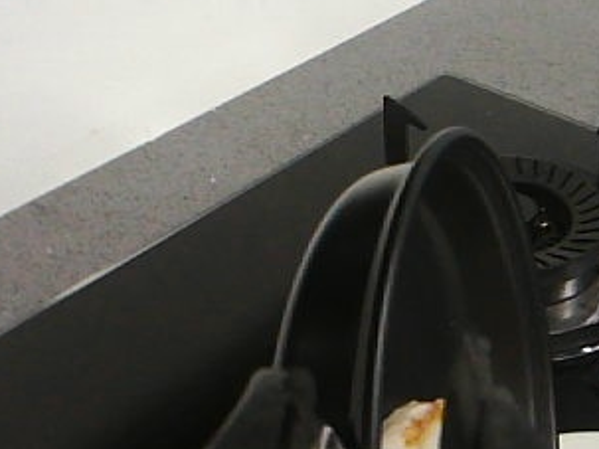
<question>How far are the spot at pixel (x=151, y=198) and the spot at pixel (x=307, y=190) from each other?
Options: 15.7 cm | 10.3 cm | 24.1 cm | 6.7 cm</question>
<answer>10.3 cm</answer>
<question>What is the depth value of the spot at pixel (x=32, y=279)?
Options: 135.0 cm | 89.1 cm | 58.8 cm | 38.8 cm</question>
<answer>58.8 cm</answer>
<question>Based on this photo, what's the distance between the spot at pixel (x=32, y=279) and the spot at pixel (x=202, y=394)?
Options: 8.6 cm | 27.7 cm | 15.5 cm</question>
<answer>15.5 cm</answer>
<question>How far away from the viewer does the spot at pixel (x=487, y=208) sit?
Options: 35.9 cm | 25.2 cm</question>
<answer>25.2 cm</answer>
